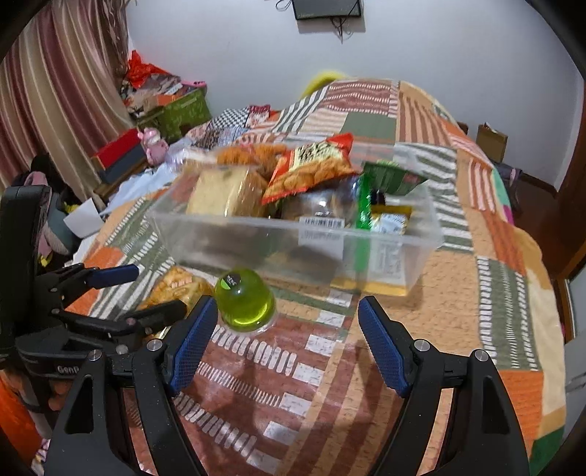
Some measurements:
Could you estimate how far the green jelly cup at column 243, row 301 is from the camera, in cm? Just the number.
17

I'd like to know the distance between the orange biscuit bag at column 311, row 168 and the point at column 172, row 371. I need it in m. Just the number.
0.17

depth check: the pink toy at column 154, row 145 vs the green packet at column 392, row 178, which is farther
pink toy

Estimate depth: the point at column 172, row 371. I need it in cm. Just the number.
6

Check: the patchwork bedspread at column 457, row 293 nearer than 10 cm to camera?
nope

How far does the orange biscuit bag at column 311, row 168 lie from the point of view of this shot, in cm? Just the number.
18

